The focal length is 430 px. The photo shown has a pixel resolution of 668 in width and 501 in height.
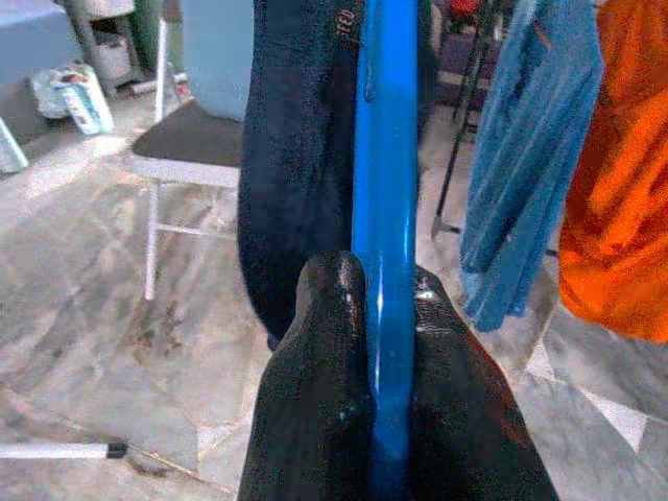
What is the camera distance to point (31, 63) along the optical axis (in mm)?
350

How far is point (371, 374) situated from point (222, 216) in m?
1.286

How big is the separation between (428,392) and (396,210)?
30mm

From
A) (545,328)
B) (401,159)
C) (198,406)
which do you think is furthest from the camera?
(545,328)

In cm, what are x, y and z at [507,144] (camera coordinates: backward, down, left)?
(-75.6, -19.2, -30.2)

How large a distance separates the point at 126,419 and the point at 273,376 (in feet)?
3.004

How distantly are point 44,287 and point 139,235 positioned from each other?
26.5 centimetres

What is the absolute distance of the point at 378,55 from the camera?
84mm

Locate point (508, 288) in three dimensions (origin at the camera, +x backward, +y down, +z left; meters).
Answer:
(-0.737, 0.065, -0.296)

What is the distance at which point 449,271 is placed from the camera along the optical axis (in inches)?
46.05

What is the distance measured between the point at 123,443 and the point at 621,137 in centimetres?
104.1

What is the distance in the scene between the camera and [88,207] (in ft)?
4.206

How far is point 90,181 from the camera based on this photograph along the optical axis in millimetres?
1381

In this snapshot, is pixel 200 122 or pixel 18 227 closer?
pixel 200 122

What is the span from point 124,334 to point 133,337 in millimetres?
22

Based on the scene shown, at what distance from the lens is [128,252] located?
115.1cm

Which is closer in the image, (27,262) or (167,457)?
(167,457)

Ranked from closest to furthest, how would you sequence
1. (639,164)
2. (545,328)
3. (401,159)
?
1. (401,159)
2. (639,164)
3. (545,328)

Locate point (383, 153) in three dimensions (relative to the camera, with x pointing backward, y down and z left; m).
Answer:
(-0.077, -0.018, -0.008)

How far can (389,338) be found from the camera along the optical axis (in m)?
0.065

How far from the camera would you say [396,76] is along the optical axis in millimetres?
82

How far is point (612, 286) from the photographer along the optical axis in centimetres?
81.3
